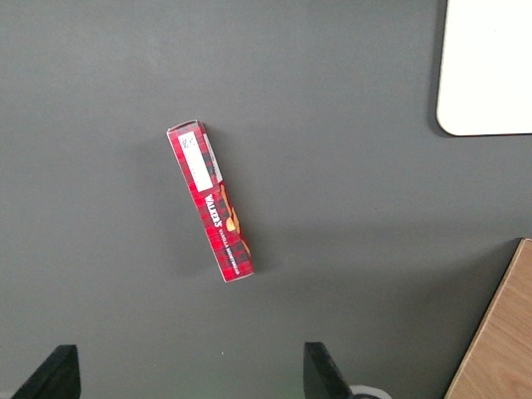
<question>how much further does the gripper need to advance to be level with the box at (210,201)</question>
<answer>0.33 metres</answer>
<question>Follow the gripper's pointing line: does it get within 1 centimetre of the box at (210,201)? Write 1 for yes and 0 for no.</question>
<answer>0</answer>
